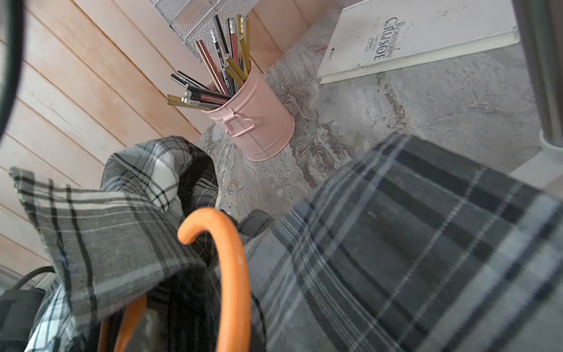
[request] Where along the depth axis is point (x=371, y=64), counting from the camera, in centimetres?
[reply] 46.7 centimetres
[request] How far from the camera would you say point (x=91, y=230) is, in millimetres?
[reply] 118 millimetres
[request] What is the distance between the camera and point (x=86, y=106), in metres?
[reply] 0.562 metres
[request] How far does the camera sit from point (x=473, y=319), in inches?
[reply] 4.1 inches
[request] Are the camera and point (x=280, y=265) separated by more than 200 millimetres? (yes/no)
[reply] No
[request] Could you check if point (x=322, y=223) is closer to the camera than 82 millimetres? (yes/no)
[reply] No
